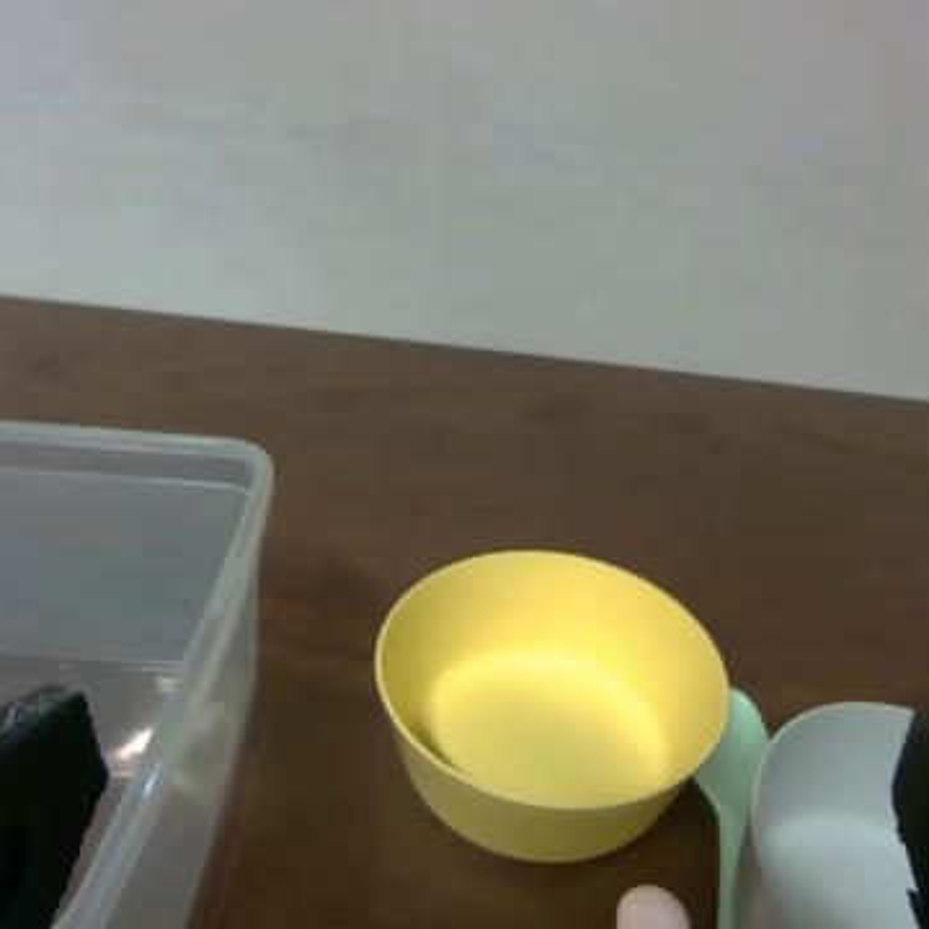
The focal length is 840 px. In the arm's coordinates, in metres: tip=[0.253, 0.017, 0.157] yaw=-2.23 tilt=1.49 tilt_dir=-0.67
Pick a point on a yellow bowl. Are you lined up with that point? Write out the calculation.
Yellow bowl: at (553, 682)
Where the gripper would land if it went straight down: below the picture
Gap right in the picture ≈ 0.033 m
Gap up in the picture ≈ 0.183 m
Picture right, in the arm's axes = (cos(yaw), sin(yaw)) = (cos(-2.23), sin(-2.23)) = (-0.612, -0.790)
Picture up, in the arm's axes = (-sin(yaw), cos(yaw)) = (0.790, -0.612)
Move = gap right × picture right + gap up × picture up = 0.033 × (-0.612, -0.790) + 0.183 × (0.790, -0.612) = (0.124, -0.138) m
Goal = tip + move = (0.253, 0.017) + (0.124, -0.138) = (0.377, -0.121) m
Distance to move = √(0.124² + (-0.138)²) = 0.186 m
Lined up (within 0.02 m)? 0.186 ≥ 0.02, so no
